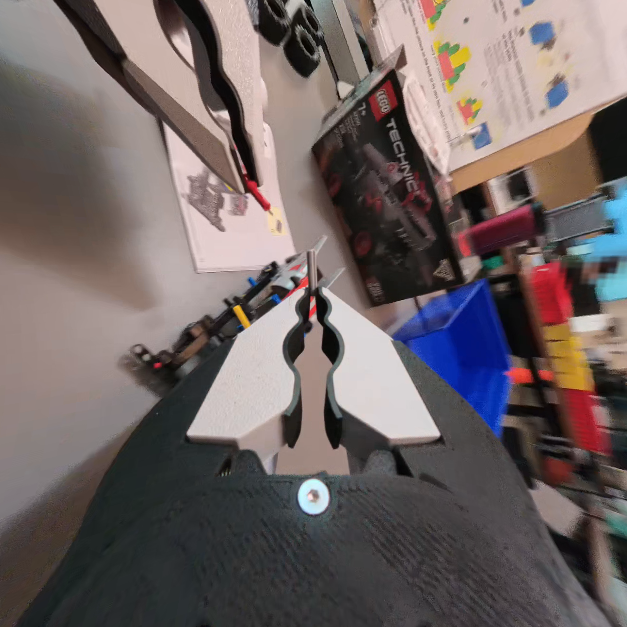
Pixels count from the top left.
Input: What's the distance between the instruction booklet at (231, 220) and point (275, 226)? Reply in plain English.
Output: My estimate is 5.9 cm.
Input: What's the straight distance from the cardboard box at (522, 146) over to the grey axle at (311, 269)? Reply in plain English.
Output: I'd say 44.4 cm.
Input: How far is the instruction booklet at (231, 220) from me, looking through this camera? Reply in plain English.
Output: It's 27.7 cm away.
